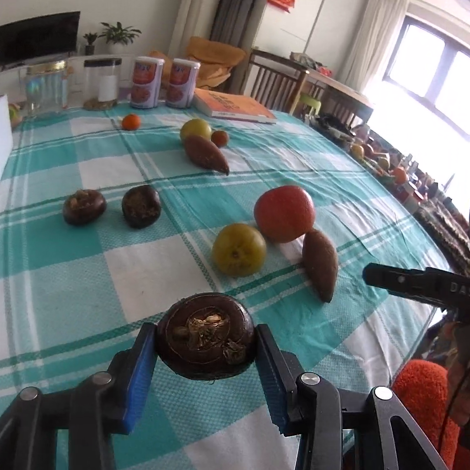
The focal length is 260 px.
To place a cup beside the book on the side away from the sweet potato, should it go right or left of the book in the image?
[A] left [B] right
A
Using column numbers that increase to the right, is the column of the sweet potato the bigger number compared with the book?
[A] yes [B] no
A
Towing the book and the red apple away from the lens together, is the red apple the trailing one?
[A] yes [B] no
A
